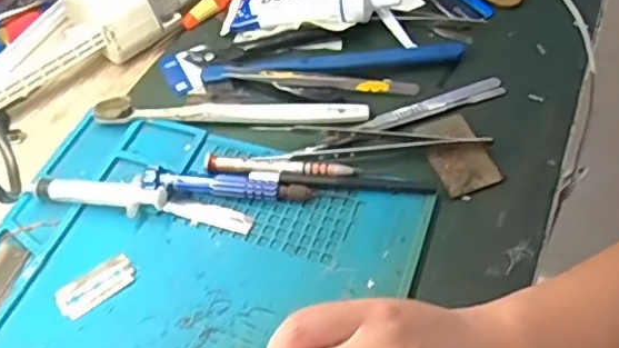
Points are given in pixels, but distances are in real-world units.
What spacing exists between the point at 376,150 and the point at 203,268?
0.129 metres

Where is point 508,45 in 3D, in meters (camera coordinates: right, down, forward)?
(0.148, -0.096, 0.477)

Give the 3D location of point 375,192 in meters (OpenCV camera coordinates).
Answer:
(0.041, 0.012, 0.409)

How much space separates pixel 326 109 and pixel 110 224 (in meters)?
0.155

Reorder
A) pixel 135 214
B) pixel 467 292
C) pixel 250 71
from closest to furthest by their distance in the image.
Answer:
pixel 467 292
pixel 135 214
pixel 250 71

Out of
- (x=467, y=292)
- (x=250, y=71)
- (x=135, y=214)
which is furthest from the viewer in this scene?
(x=250, y=71)

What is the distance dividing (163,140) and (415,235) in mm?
180

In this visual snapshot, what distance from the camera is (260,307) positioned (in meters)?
0.376

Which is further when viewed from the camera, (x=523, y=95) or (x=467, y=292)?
(x=523, y=95)

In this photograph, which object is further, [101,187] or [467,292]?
[101,187]

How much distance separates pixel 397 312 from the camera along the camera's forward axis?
287 mm

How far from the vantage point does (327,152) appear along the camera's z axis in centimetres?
42.7

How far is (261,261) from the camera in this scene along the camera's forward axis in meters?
0.392

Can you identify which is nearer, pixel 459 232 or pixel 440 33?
pixel 459 232

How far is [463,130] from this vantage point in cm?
43.1

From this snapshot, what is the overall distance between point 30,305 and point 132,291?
5.6 cm

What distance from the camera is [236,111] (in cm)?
45.3

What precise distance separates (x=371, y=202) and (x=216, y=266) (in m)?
0.099

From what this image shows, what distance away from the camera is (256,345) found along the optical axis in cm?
36.3

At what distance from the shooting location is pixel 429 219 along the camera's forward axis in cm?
39.8

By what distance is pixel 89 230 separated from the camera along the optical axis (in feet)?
1.352

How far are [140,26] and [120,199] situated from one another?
14.6 cm

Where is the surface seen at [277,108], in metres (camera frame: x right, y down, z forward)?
(-0.022, -0.045, 0.452)
